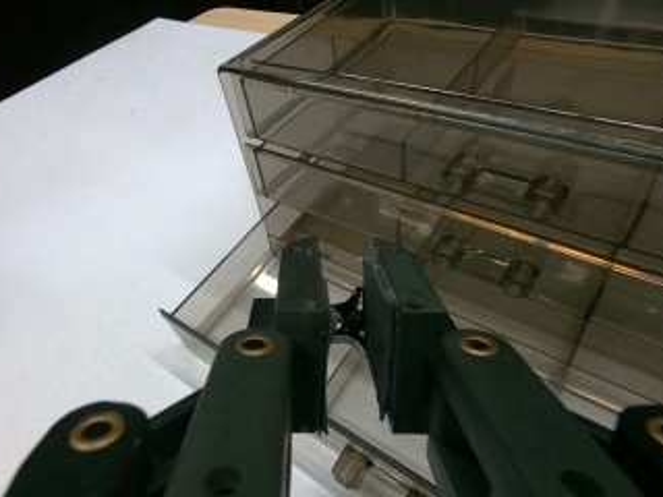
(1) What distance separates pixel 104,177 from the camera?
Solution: About 32.0cm
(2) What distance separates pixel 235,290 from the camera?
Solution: About 23.1cm
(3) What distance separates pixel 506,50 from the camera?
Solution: About 22.9cm
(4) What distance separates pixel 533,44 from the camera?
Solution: About 22.6cm
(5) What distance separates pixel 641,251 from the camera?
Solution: About 13.3cm
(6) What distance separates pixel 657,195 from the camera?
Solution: About 12.0cm
